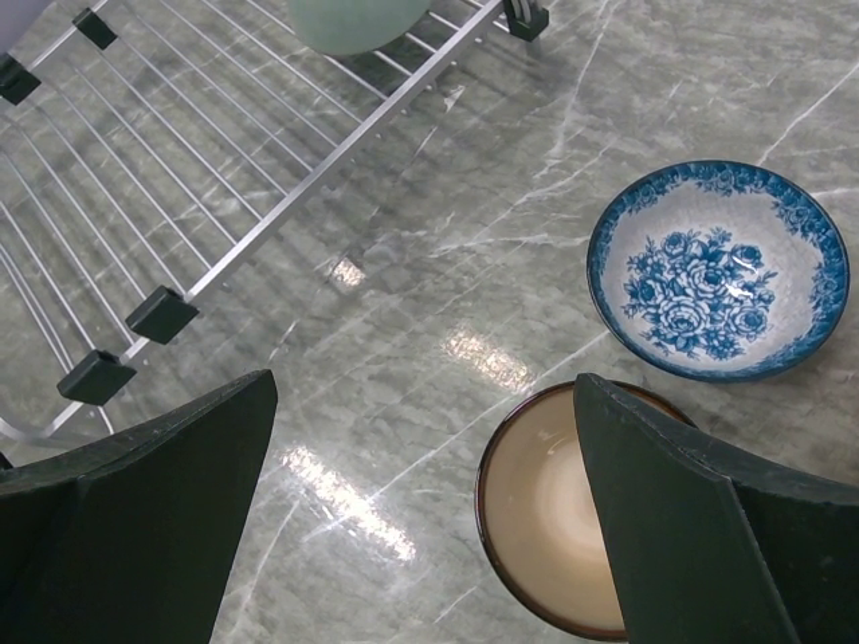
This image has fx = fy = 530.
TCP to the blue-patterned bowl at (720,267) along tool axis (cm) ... 13.5
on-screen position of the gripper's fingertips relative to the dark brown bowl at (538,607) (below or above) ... above
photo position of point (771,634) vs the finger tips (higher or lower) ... lower
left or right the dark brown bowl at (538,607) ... right
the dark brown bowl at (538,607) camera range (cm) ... 23.1
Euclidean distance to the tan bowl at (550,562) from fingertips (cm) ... 16.4
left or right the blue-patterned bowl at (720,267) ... right
